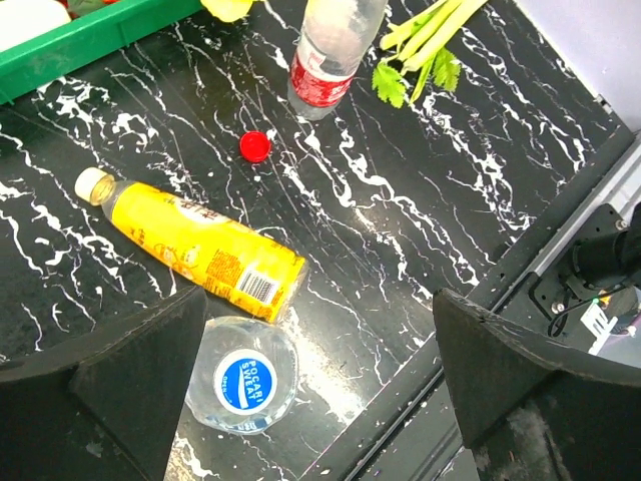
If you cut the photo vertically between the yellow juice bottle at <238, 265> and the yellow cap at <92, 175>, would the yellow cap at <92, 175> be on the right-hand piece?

No

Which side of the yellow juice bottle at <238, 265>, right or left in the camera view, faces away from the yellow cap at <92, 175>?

Right

